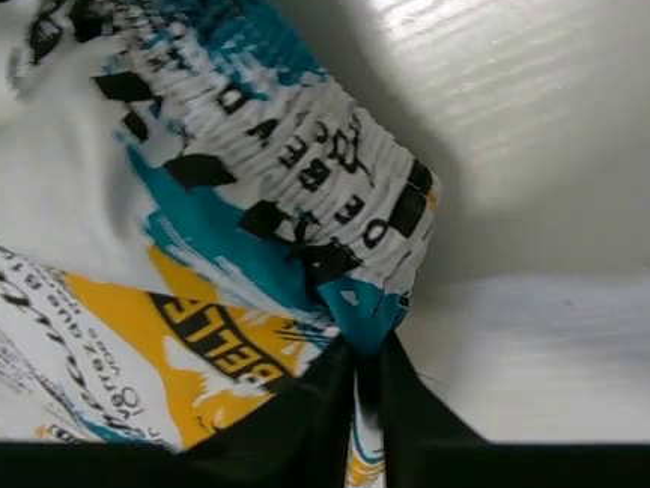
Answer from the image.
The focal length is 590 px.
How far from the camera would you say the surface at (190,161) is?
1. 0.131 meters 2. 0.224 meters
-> 1.
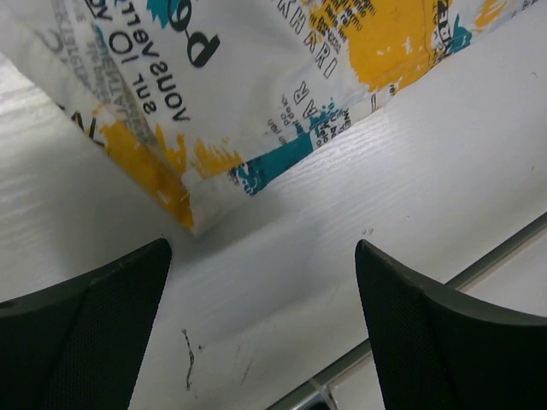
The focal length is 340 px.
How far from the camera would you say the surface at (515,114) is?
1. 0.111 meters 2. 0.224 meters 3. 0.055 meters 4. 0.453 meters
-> 2.
